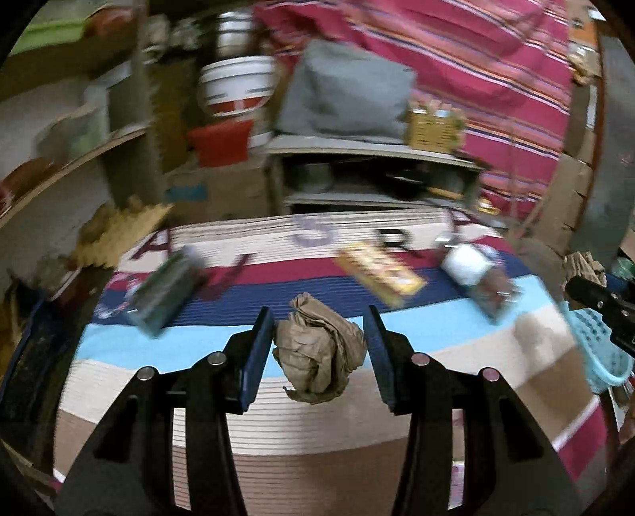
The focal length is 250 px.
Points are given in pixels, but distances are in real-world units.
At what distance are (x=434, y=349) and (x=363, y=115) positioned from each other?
740 mm

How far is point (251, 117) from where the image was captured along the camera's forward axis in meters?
0.78

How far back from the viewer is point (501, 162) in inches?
40.86

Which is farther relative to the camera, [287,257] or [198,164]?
[198,164]

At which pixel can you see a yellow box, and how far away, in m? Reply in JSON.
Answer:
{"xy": [379, 273], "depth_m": 0.311}

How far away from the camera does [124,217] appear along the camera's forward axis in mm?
614

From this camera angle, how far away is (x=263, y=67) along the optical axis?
0.69 m

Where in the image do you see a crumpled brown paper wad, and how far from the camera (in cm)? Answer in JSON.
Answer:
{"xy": [319, 349], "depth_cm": 9.7}

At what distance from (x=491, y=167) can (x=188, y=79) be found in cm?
114.9

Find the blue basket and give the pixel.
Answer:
(600,349)

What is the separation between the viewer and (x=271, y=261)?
14.32 inches

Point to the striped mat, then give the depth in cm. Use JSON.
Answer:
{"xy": [277, 416], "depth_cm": 19.1}

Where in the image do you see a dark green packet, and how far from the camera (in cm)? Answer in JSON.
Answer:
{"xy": [164, 296], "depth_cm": 25.7}

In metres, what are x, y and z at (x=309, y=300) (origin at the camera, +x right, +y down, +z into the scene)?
(-0.004, 0.020, 0.114)

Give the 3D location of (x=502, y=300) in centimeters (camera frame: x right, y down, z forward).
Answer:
(22.7, 5.4, 23.8)

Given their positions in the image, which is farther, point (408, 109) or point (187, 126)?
point (187, 126)

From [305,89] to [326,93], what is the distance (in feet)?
0.32

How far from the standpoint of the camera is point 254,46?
2.181 feet

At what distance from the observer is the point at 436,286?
0.32 meters

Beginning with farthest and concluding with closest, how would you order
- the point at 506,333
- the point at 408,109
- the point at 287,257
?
the point at 408,109 → the point at 287,257 → the point at 506,333

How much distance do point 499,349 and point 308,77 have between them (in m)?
0.90

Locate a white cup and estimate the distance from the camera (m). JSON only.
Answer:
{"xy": [465, 263], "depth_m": 0.288}

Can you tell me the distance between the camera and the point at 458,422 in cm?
16.8
